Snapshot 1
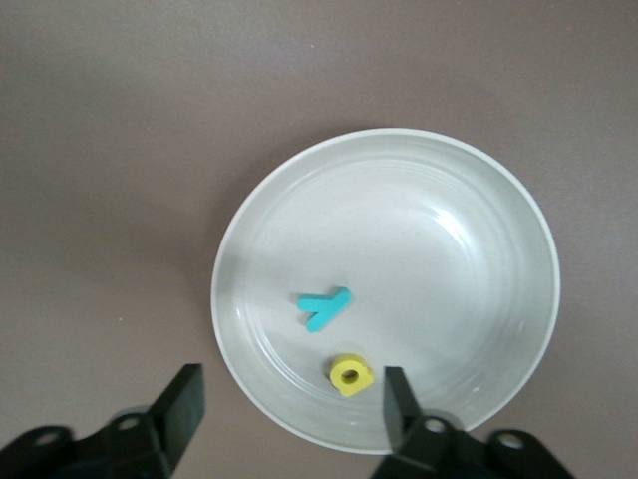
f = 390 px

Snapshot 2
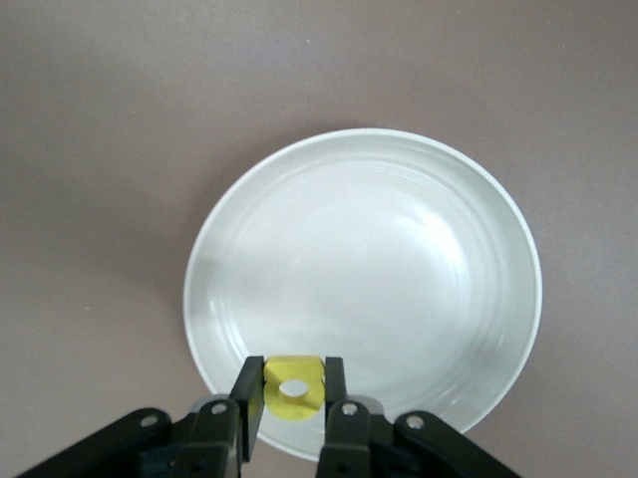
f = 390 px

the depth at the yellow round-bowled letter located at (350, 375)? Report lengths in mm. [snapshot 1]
approx. 254 millimeters
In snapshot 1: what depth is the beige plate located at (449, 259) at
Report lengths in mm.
approx. 235 millimeters
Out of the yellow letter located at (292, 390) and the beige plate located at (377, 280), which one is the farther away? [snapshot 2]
the beige plate
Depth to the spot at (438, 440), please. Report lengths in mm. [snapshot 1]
approx. 104 millimeters
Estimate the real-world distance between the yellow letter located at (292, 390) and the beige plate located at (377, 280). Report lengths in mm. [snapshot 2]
approx. 104 millimeters
